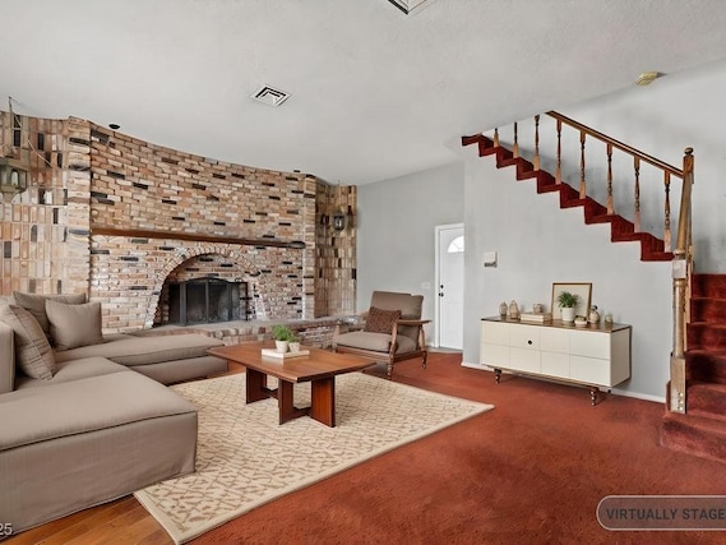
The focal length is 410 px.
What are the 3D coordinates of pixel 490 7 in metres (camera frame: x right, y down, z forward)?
(0.80, -1.67, 2.60)

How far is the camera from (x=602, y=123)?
443 centimetres

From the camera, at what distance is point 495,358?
4300mm

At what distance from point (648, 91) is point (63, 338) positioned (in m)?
5.95

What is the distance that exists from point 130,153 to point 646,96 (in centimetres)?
580

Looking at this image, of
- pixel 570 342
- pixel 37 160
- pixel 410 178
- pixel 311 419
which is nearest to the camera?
pixel 311 419

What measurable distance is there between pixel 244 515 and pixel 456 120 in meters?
4.07

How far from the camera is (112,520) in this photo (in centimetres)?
181

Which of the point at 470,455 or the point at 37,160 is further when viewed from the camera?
the point at 37,160

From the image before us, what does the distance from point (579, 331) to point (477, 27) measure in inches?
103

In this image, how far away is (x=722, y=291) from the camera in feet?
11.5

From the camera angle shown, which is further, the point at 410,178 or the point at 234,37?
the point at 410,178

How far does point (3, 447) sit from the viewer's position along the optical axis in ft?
5.36

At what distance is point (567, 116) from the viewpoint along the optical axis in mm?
4606

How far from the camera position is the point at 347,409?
3.34 metres

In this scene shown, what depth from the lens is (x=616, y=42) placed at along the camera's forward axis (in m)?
3.02

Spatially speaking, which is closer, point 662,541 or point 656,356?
point 662,541

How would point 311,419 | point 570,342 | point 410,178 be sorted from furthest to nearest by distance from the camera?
point 410,178 > point 570,342 > point 311,419

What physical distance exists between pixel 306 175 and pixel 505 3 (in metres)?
4.61

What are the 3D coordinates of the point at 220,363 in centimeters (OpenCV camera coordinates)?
(-153, 97, 431)

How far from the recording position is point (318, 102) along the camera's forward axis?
157 inches

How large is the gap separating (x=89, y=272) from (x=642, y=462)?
544 cm

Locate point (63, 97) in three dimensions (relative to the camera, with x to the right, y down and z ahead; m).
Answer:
(-2.88, -1.68, 3.83)
